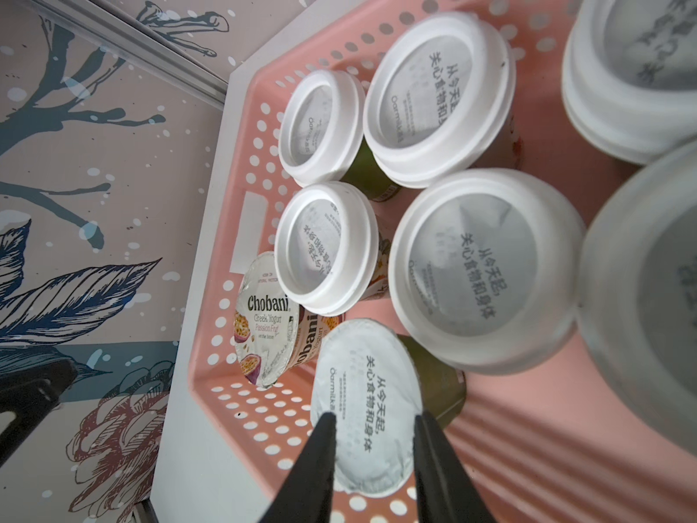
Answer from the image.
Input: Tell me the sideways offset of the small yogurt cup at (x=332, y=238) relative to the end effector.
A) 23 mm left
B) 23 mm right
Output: A
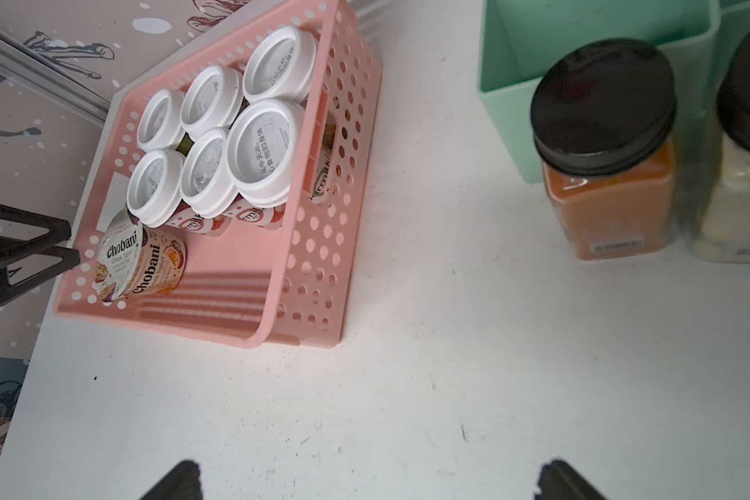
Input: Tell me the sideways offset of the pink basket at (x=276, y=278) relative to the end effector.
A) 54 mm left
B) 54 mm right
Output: A
